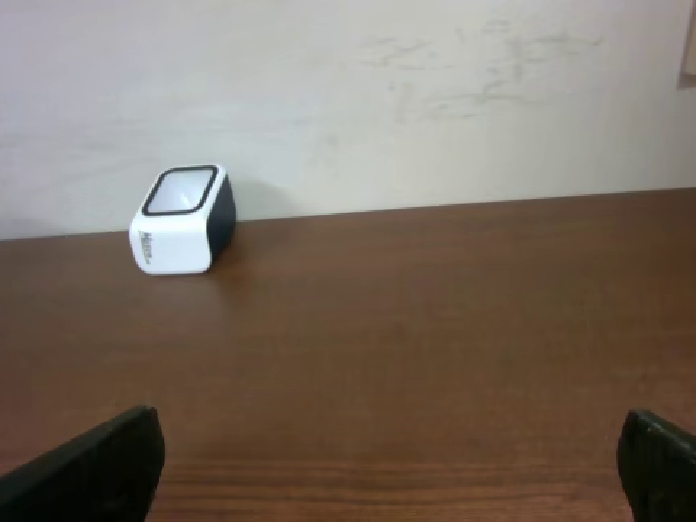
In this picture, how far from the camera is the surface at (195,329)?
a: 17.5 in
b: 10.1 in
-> a
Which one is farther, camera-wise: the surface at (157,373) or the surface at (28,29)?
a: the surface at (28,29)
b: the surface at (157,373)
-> a
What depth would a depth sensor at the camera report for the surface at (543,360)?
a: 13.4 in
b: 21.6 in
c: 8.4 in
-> a
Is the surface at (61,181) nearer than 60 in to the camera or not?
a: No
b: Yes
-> b
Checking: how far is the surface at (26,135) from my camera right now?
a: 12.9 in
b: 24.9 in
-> b
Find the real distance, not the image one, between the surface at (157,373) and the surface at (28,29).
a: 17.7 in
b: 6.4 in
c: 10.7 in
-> a
